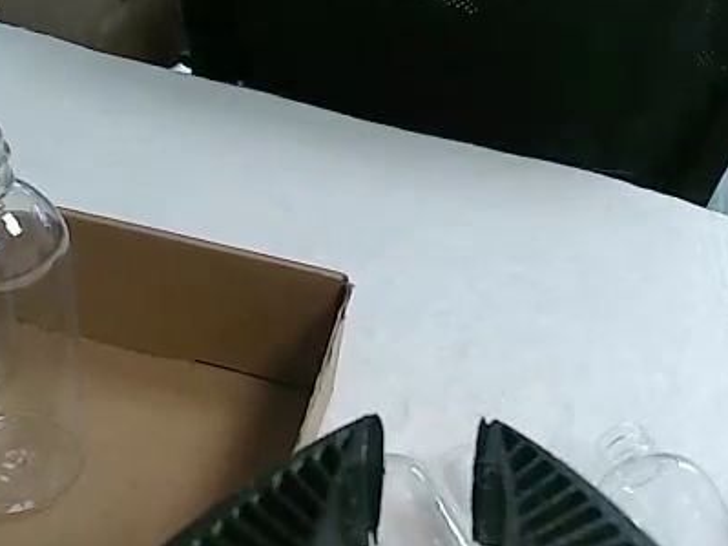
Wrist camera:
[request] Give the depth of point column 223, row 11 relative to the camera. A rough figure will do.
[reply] 63 cm
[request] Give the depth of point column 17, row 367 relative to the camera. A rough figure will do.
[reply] 22 cm
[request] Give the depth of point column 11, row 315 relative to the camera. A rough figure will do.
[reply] 21 cm
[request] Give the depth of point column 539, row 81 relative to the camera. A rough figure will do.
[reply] 58 cm
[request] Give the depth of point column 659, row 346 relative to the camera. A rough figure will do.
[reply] 35 cm
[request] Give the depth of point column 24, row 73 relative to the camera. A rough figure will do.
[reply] 45 cm
